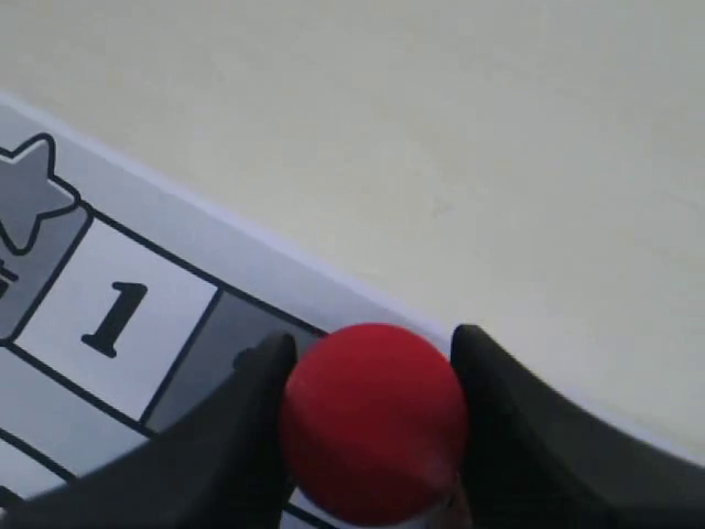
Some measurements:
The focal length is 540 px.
Comparing the spot at (359, 429) with the spot at (315, 240), the object at greater depth is the spot at (315, 240).
The distance between the lens and the spot at (123, 176) is 17.5 centimeters.
From where the picture was taken, the spot at (371, 339) is about 10.3 centimeters away.
The additional distance from the camera to the spot at (272, 38), beyond the spot at (192, 353), is 2.5 centimeters.
Measured from the camera, the spot at (534, 83) is 17.9 centimeters away.
